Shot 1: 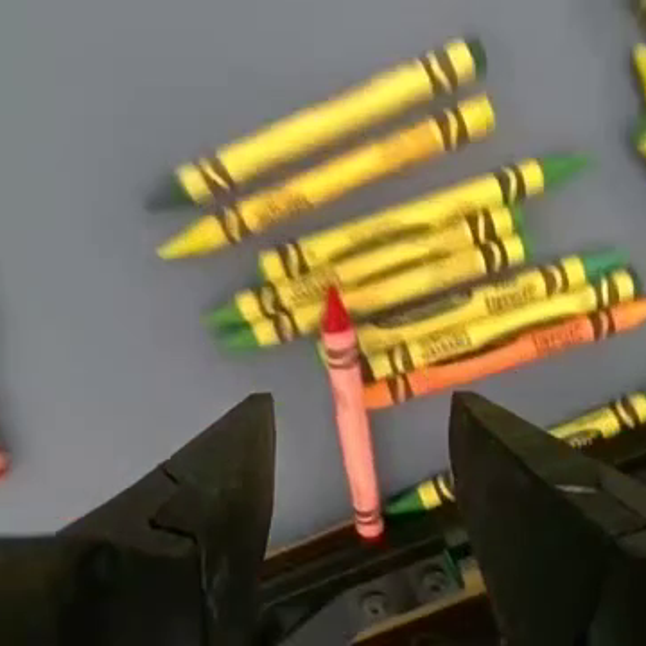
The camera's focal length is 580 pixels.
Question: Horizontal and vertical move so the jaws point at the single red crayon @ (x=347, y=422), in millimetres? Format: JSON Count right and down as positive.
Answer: {"right_mm": -1, "down_mm": 33}

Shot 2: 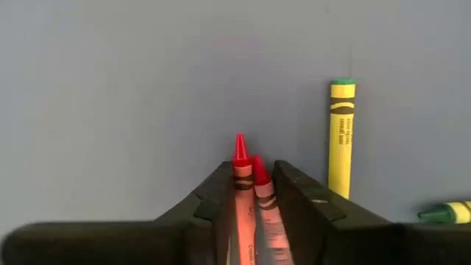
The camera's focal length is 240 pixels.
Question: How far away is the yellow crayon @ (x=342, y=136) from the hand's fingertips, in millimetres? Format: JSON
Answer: {"answer_mm": 39}

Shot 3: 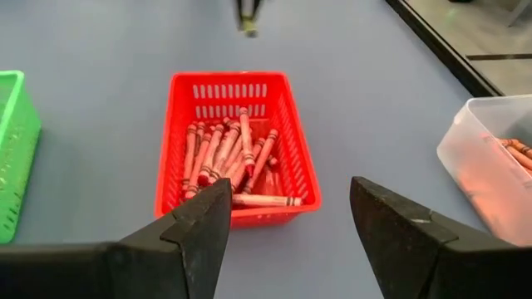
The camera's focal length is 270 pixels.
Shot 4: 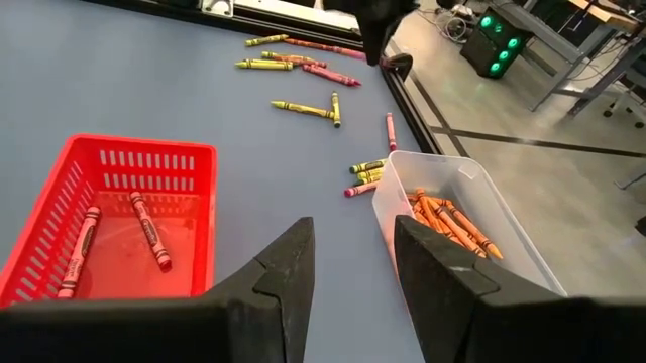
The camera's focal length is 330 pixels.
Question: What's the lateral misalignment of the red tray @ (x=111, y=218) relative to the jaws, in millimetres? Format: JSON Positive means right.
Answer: {"right_mm": -192}

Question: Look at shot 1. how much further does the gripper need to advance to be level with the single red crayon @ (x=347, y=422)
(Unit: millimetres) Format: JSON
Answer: {"answer_mm": 55}

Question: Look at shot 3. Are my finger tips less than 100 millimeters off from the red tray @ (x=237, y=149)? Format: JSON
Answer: {"answer": false}

